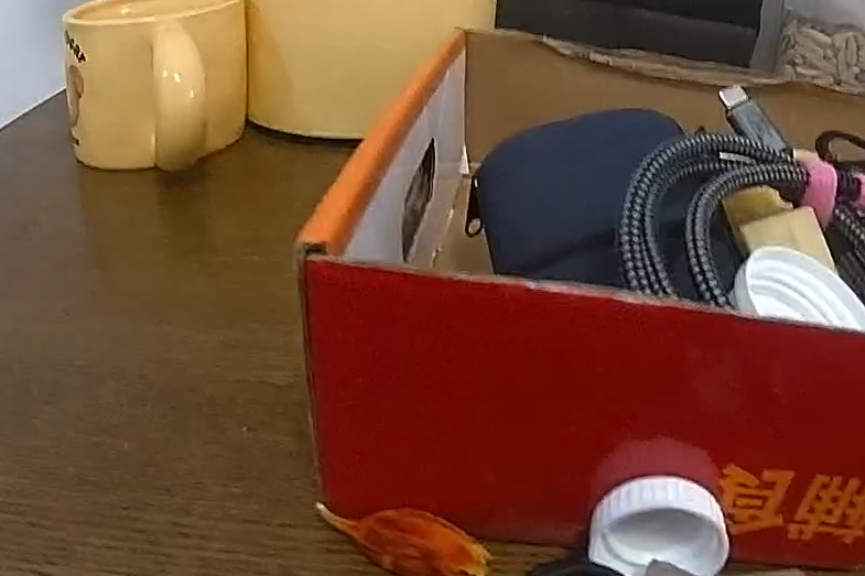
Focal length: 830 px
If this camera image were flipped horizontally once, which side of the yellow mug would the orange wrapper be on: left or right?
Left
Along the camera's left-right direction, which way would the orange wrapper have to move to get farther from the yellow mug: right or left?
Right
If the orange wrapper is ranked as less distant from the camera than the yellow mug, is that ranking wrong or correct?
Correct
Does the yellow mug fall short of being as close to the camera as the orange wrapper?
Yes
